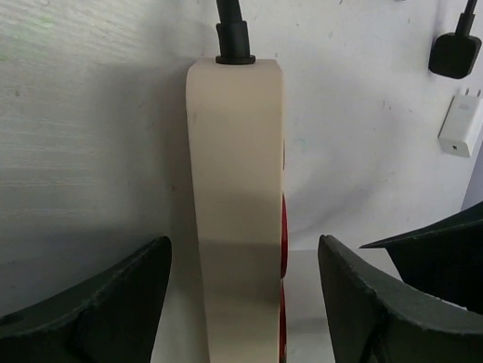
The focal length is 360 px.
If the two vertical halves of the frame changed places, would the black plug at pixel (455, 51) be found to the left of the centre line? Yes
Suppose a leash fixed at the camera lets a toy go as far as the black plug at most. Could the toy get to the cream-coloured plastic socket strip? Yes
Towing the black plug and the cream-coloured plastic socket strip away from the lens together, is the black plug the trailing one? No
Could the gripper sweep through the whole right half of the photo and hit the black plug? Yes
